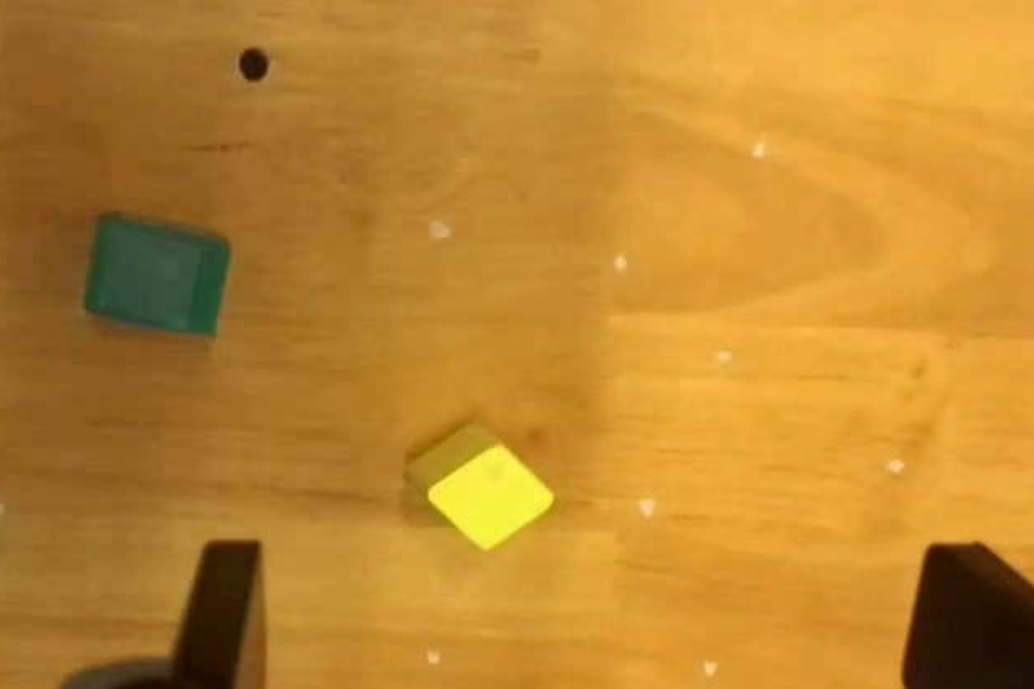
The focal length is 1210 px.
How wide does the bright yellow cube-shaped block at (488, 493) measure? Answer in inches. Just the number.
1.5
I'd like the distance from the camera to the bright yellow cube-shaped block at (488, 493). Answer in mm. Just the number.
374
